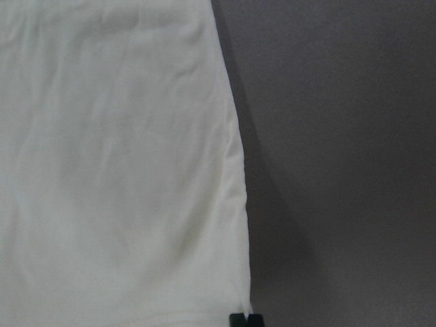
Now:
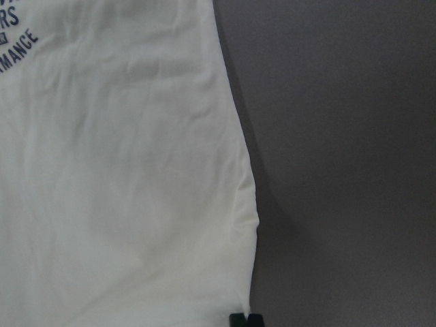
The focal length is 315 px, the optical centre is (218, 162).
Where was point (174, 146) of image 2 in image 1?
[154, 107]
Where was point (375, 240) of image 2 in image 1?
[377, 214]
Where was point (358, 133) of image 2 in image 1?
[362, 94]
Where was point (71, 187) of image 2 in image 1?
[37, 153]
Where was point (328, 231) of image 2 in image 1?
[326, 204]
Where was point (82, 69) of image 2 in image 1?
[51, 18]
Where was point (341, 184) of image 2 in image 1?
[341, 152]
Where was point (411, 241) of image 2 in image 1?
[416, 215]
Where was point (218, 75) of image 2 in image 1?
[205, 27]
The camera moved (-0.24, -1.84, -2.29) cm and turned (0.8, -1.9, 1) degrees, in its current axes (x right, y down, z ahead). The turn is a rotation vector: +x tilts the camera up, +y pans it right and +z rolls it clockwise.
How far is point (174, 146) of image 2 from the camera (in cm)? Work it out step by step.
In image 1: (154, 107)
Lens distortion: small
Corrected for the turn = (154, 107) rotated by (-0.8, 1.9, -1) degrees = (164, 113)
Parallax in y = 113 - 146 = -33 px
Pixels from centre = 113 - 162 = -49 px
Depth = (focal length × move down - pixels from centre × move ahead) / parallax = (315 × (-1.84) - (-49) × (-2.29)) / (-33) = (-579.6 - 112.21) / (-33) = -691.81 / (-33) = 21.0 cm
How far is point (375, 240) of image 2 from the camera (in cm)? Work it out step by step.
In image 1: (377, 214)
Lens distortion: small
Corrected for the turn = (377, 214) rotated by (-0.8, 1.9, -1) degrees = (392, 217)
Parallax in y = 217 - 240 = -23 px
Pixels from centre = 217 - 162 = 55 px
Depth = (focal length × move down - pixels from centre × move ahead) / parallax = (315 × (-1.84) - 55 × (-2.29)) / (-23) = (-579.6 - (-125.95)) / (-23) = -453.65 / (-23) = 19.7 cm
